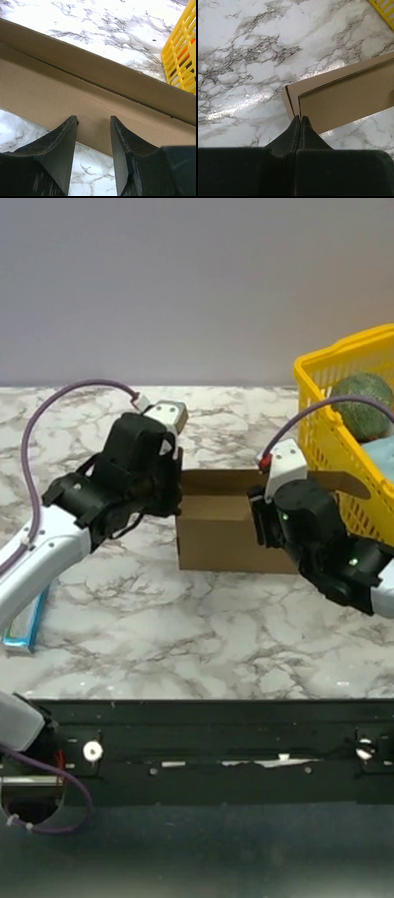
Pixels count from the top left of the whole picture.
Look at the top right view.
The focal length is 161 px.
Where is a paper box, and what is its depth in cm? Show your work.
Location: (356, 96)
Opposite edges: (358, 62), (374, 113)
Apparent size = √((374 − 358)² + (113 − 62)²) = 53 px
Real size ≈ 6.4 cm
Depth = focal length × real size / apparent size = 161 × 6.4 / 53 = 19.4 cm
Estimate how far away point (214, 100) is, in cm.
31.9
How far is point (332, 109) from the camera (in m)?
0.176
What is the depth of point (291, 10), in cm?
35.0
